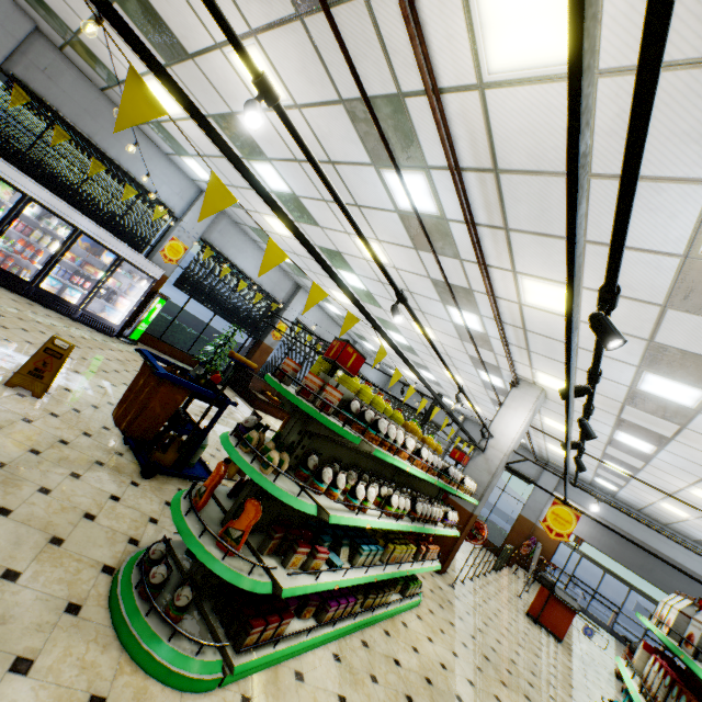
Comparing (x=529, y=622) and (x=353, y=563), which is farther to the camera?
(x=529, y=622)

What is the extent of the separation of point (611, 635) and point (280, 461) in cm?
2115

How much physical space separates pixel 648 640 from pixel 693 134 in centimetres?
3758

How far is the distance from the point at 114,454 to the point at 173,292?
4871cm

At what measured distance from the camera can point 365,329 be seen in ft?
48.0

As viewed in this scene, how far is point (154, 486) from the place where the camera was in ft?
13.7

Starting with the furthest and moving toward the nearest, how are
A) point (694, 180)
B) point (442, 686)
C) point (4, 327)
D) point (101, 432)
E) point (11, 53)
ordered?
1. point (11, 53)
2. point (4, 327)
3. point (101, 432)
4. point (442, 686)
5. point (694, 180)

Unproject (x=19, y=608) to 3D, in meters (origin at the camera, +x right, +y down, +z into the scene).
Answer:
(-1.98, 1.54, 2.10)

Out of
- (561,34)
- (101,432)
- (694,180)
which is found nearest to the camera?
(561,34)

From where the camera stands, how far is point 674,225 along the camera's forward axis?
314 centimetres

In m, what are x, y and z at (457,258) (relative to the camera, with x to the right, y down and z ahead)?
(1.73, -1.50, 5.69)

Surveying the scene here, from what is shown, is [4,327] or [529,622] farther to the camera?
[529,622]

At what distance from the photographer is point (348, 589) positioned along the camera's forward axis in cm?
398

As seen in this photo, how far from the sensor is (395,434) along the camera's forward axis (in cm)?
303

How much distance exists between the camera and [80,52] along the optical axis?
7211 mm

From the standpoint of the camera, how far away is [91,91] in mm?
8352

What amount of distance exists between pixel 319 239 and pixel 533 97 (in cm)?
619

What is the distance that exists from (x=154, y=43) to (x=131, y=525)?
22.2 feet

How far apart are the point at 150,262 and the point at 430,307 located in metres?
7.53

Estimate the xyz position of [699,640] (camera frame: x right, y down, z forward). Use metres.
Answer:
(2.86, 2.37, 2.88)

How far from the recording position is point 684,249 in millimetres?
3275

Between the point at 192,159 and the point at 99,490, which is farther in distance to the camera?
the point at 192,159

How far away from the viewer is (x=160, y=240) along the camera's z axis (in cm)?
1062
